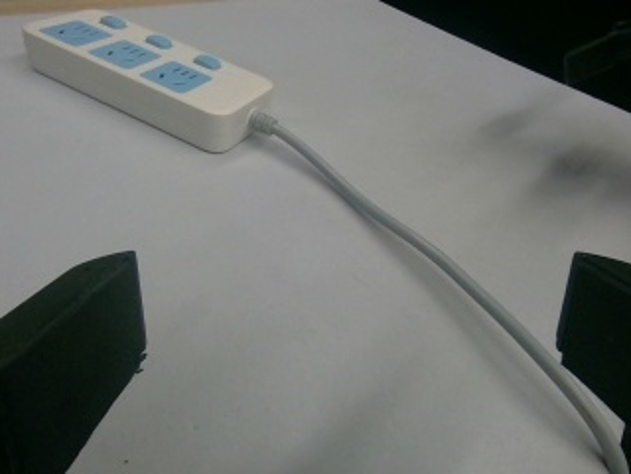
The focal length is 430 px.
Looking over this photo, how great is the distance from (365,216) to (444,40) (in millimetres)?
400

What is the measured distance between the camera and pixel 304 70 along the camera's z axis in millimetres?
401

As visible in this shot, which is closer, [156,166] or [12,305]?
[12,305]

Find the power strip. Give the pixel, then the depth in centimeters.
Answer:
(150, 81), 26.6 centimeters

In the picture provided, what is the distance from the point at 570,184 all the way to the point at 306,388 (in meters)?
0.298

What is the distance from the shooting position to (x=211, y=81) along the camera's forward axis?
0.284 metres

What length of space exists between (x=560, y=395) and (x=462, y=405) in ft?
0.173

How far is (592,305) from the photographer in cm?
7.3

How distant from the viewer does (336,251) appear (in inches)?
9.37

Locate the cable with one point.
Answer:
[426, 245]

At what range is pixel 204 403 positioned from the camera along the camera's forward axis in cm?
16.3

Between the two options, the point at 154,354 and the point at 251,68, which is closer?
the point at 154,354

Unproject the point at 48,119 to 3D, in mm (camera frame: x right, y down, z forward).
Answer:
(-168, -74, 266)

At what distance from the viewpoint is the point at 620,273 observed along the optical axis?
0.233 ft

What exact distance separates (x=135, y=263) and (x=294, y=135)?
0.716ft

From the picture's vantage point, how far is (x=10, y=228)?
0.660ft

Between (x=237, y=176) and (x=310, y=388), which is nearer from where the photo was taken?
(x=310, y=388)

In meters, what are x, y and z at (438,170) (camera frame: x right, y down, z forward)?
(0.093, -0.050, 0.324)

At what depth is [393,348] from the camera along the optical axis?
0.200 metres
